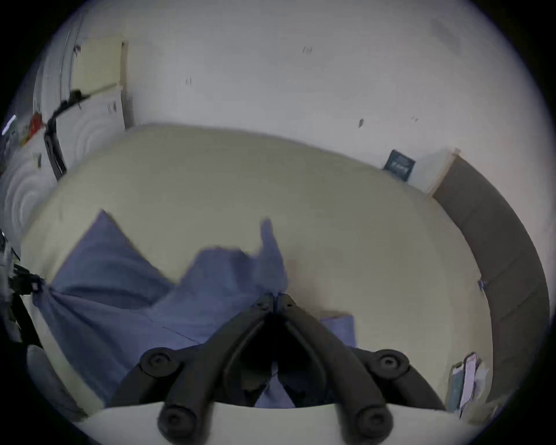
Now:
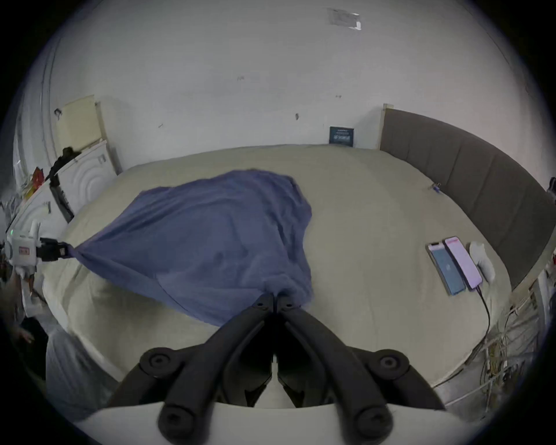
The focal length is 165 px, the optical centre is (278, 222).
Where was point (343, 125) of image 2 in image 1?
[406, 154]
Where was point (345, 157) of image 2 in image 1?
[407, 202]
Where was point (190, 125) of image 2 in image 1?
[225, 92]
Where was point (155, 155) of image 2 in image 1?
[175, 116]
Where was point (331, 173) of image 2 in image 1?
[397, 234]
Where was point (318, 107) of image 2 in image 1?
[389, 123]
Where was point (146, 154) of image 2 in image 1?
[165, 112]
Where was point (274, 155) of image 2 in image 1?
[324, 167]
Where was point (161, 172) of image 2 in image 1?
[171, 143]
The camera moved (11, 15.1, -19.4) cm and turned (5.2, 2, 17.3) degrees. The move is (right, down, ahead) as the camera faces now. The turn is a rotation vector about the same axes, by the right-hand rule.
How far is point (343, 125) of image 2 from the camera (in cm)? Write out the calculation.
In image 1: (406, 154)
Lens distortion: too large to triangulate
Estimated depth ≈ 93.5 cm
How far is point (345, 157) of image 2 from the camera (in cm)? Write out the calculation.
In image 1: (407, 202)
Lens distortion: too large to triangulate
Estimated depth ≈ 74.2 cm
